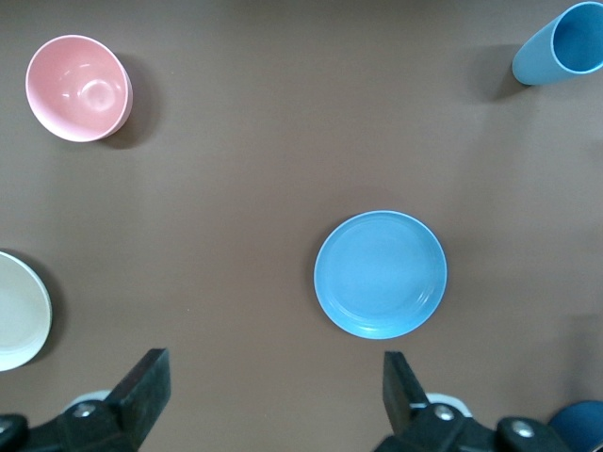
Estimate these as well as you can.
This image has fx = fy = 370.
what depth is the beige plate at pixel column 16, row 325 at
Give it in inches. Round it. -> 22 in.
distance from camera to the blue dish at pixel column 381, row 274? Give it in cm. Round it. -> 56 cm.
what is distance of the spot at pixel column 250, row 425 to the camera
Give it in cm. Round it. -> 61 cm.
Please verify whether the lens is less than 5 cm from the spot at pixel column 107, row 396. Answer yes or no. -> No.
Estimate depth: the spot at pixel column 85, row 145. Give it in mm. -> 543 mm.
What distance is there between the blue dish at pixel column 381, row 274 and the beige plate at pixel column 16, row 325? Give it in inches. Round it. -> 23 in.
